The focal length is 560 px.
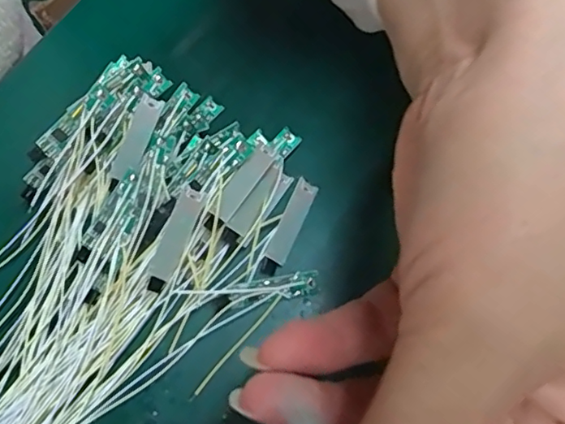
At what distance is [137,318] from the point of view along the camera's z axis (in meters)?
0.18

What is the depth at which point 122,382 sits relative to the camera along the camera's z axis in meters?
0.18

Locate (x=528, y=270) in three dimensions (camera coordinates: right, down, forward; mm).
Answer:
(41, 10, 95)

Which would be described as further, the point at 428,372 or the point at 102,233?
the point at 102,233

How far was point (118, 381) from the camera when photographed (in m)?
0.18

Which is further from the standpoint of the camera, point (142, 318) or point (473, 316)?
point (142, 318)

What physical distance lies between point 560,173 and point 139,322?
137mm

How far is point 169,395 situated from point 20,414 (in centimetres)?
4.7

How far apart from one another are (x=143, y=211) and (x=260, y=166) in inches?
1.73

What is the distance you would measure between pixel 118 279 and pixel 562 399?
0.13m

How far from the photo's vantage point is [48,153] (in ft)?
0.64

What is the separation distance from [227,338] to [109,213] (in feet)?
0.20

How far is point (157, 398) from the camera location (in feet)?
0.61

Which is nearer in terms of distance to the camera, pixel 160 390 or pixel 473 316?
pixel 473 316

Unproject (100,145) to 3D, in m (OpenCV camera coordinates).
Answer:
(-0.065, -0.024, 0.196)

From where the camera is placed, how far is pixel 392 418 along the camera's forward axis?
0.328 feet

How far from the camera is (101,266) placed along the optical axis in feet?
0.62

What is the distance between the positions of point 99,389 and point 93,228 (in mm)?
54

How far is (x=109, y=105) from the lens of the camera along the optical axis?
0.20 meters

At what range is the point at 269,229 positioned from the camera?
206 mm

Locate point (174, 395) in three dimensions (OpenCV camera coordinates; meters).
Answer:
(-0.036, 0.062, 0.186)
